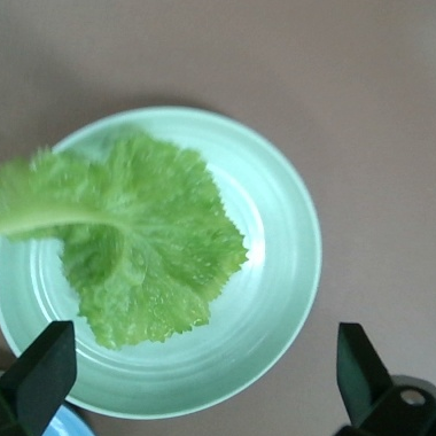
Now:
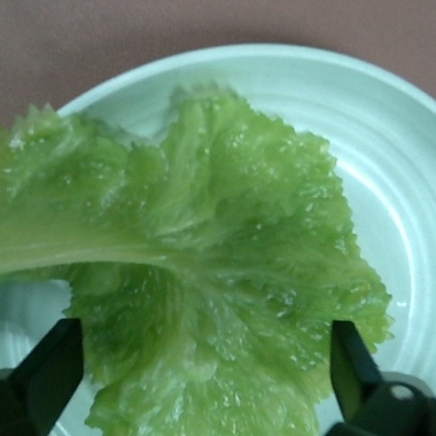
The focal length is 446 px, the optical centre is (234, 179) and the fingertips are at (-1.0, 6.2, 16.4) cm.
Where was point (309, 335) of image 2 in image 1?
[202, 263]
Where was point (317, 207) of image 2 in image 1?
[198, 189]
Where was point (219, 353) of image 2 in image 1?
[147, 271]
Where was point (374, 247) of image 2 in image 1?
[235, 210]
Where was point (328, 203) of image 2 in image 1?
[204, 187]
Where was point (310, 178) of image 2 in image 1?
[192, 174]
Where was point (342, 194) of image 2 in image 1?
[212, 181]
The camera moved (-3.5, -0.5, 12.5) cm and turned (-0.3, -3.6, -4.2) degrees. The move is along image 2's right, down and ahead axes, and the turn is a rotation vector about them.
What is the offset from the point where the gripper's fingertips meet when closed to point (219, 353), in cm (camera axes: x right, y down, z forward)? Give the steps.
In image 1: (147, 271)
Lens distortion: small
Without the rotation = (147, 271) rotated by (0.3, 3.6, 4.2) degrees = (170, 262)
Shift in y = 262 - 353 = -91 px
Pixels from centre = 262 - 179 = 83 px
Depth = (focal length * move down - pixels from centre * move ahead) / shift = (446 * (-0.5) - 83 * 12.5) / (-91) = (-223 - 1037.5) / (-91) = -1260.5 / (-91) = 13.9 cm
Right of the camera = (x - centre x) * depth / focal length = (219 - 234) * 13.9 / 446 = -0.5 cm
Down from the camera = (y - centre y) * depth / focal length = (353 - 179) * 13.9 / 446 = 5.4 cm
From the fingertips = (right, down, depth) - fingertips = (-0.5, 5.4, 13.9) - (-1.0, 6.2, 16.4) = (0.5, -0.8, -2.5) cm
Between the fingers? maybe
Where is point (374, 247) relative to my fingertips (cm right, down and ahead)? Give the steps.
In image 1: (235, 210)
Lens distortion: small
Without the rotation = (235, 210) rotated by (0.3, 3.6, 4.2) degrees = (261, 209)
Shift in x = 261 - 374 = -113 px
Pixels from centre = 261 - 234 = 27 px
Depth = (focal length * move right - pixels from centre * move ahead) / shift = (446 * (-3.5) - 27 * 12.5) / (-113) = (-1561 - 337.5) / (-113) = -1898.5 / (-113) = 16.8 cm
Right of the camera = (x - centre x) * depth / focal length = (374 - 234) * 16.8 / 446 = 5.3 cm
Down from the camera = (y - centre y) * depth / focal length = (247 - 179) * 16.8 / 446 = 2.6 cm
From the fingertips = (right, down, depth) - fingertips = (5.3, 2.6, 16.8) - (-1.0, 6.2, 16.4) = (6.3, -3.6, 0.4) cm
Between the fingers? no
